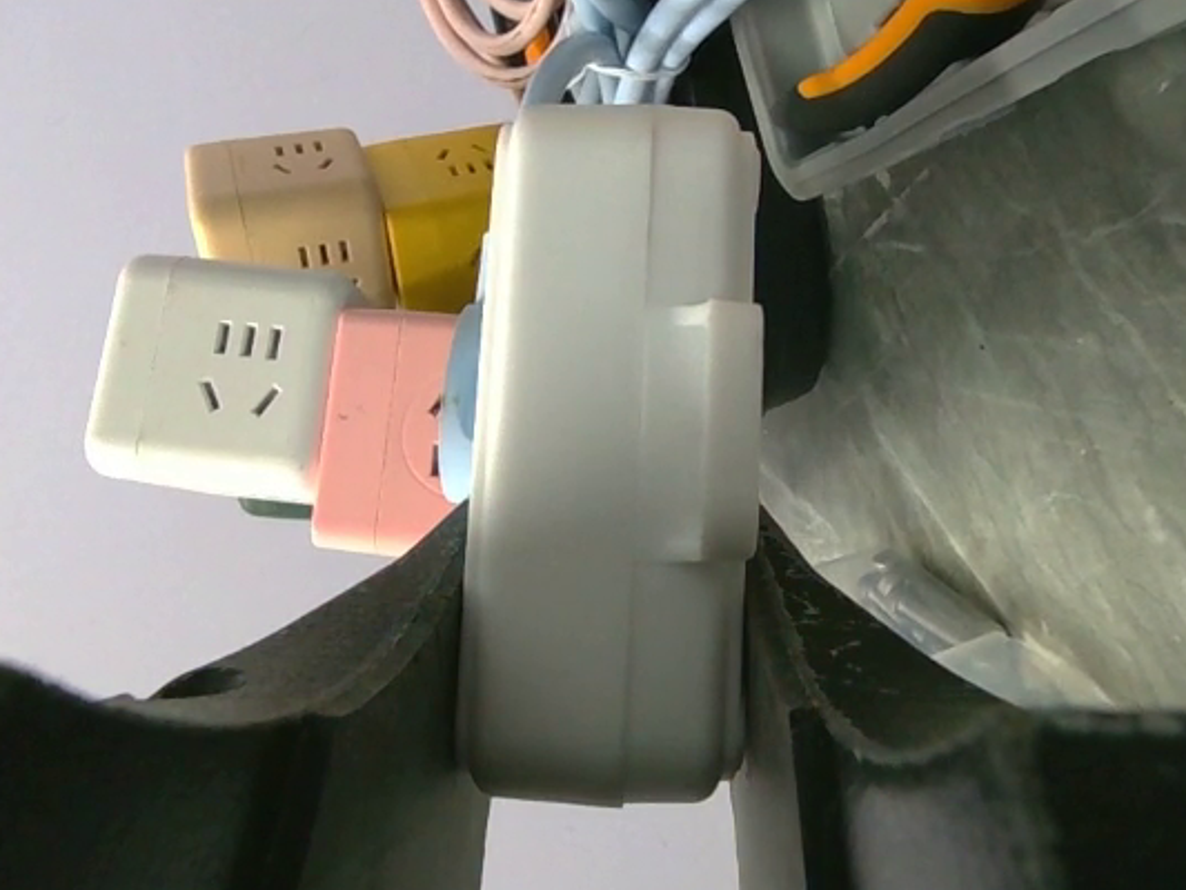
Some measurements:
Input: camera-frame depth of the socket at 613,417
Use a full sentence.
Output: Looking through the camera, the socket at 613,417 is about 4.0 in away.
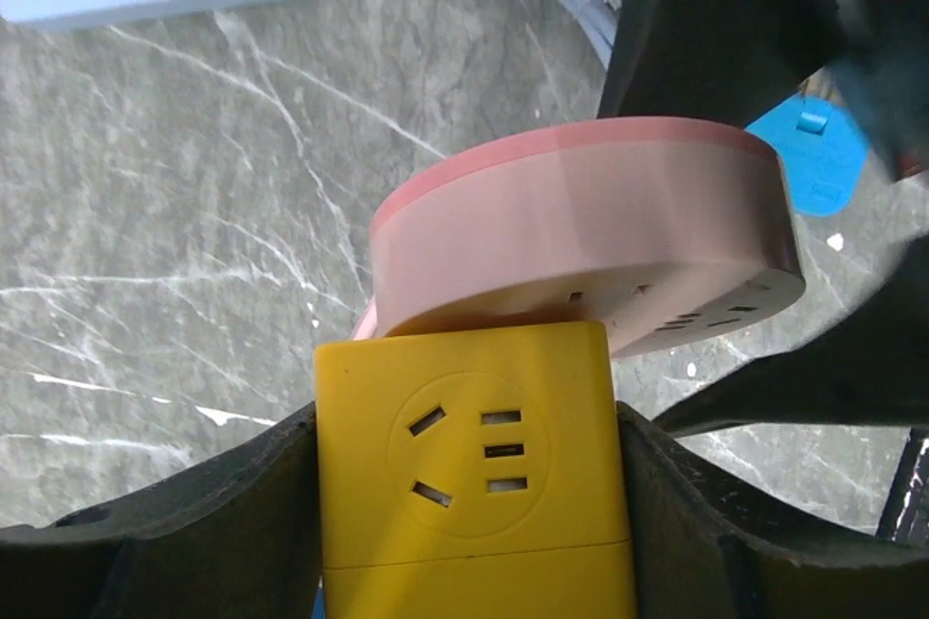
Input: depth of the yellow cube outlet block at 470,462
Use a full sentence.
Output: Looking through the camera, the yellow cube outlet block at 470,462 is about 4.5 in away.
